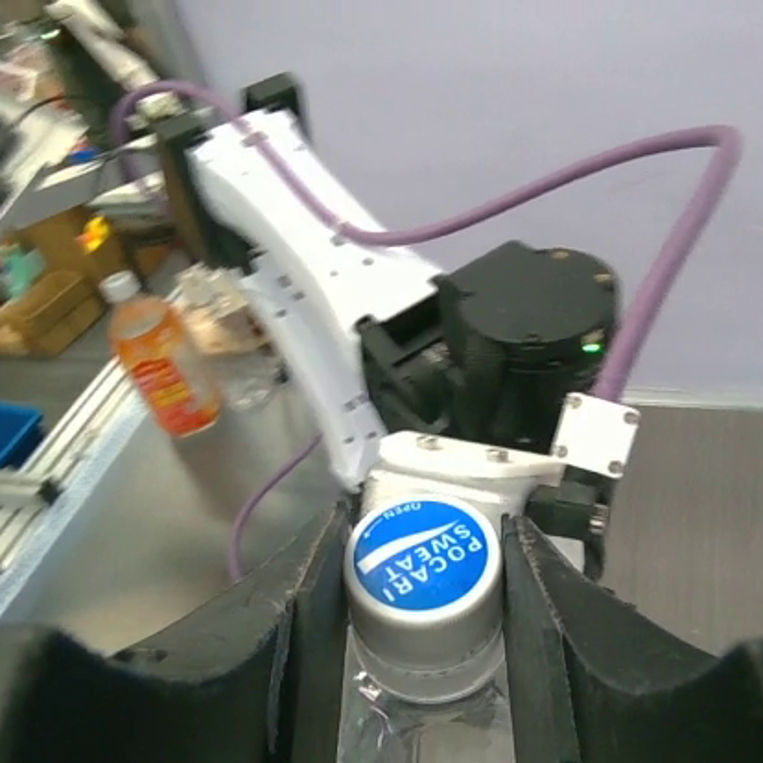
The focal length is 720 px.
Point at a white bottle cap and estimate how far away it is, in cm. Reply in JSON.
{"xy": [426, 551], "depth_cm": 12.8}
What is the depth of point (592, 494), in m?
0.177
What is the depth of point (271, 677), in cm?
7.5
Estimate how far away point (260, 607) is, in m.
0.092
